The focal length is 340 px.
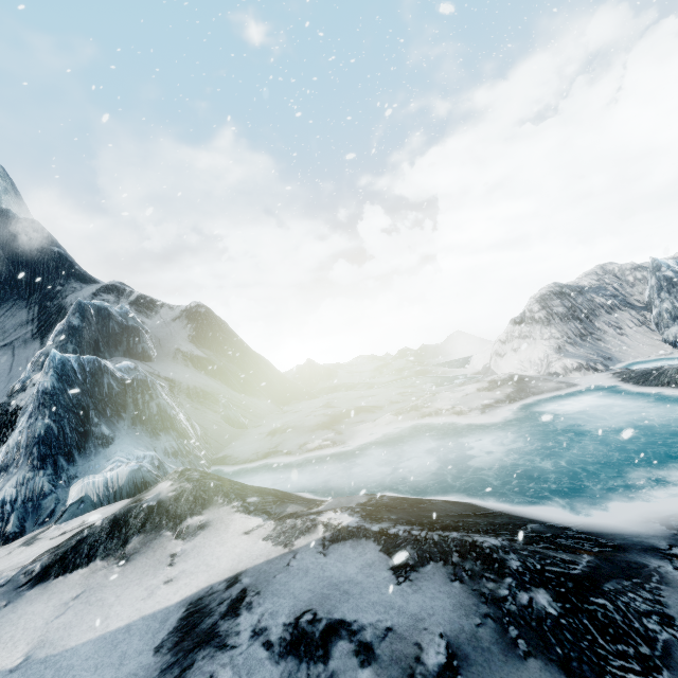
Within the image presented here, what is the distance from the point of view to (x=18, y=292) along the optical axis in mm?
29391

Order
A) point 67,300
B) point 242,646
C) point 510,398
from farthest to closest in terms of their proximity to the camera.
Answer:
point 67,300 > point 510,398 > point 242,646

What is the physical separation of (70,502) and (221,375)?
14.9m

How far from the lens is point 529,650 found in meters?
2.78

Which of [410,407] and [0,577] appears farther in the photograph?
[410,407]

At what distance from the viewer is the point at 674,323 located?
1848 centimetres

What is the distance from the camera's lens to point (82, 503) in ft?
29.8

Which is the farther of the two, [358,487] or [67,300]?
[67,300]

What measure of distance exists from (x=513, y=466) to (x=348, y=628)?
22.0 feet

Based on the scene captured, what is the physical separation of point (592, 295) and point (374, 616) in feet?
84.5

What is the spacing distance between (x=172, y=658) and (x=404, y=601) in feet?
8.48

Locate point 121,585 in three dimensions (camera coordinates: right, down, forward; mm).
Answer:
(-3467, 3922, 5398)

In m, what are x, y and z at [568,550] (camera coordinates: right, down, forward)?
(2.62, 2.41, 3.87)

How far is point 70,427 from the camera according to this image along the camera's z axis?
1245 centimetres

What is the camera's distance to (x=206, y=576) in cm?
502

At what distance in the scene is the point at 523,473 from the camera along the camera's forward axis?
7977 mm

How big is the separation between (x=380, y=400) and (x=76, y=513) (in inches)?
581

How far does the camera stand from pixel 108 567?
5.92m

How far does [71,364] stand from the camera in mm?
14773

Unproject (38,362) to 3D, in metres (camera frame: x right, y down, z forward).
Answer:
(-16.60, 1.32, 18.73)

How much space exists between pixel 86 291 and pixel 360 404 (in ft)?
85.7

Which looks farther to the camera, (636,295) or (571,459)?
(636,295)

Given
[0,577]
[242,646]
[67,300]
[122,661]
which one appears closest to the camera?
[242,646]
